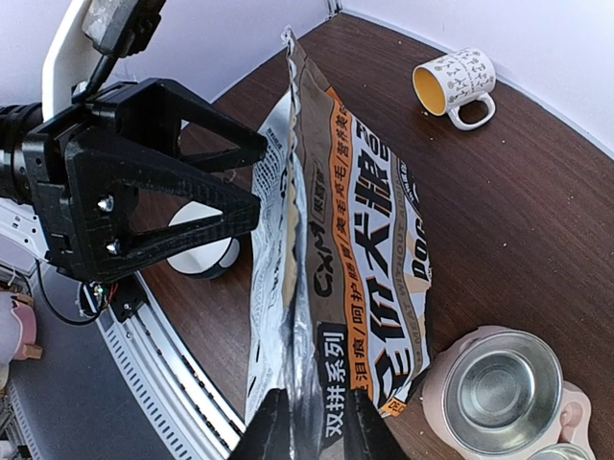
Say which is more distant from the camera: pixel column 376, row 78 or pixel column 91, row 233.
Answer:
Pixel column 376, row 78
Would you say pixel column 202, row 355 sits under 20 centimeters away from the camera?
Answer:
No
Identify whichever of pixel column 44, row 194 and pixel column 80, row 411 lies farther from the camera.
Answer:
Pixel column 80, row 411
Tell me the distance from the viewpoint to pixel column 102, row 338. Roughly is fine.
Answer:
46 centimeters
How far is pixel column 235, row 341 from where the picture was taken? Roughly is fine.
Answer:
42 centimeters
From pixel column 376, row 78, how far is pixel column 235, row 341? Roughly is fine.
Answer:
51 centimeters
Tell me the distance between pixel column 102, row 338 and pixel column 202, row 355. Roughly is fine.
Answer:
21 centimeters
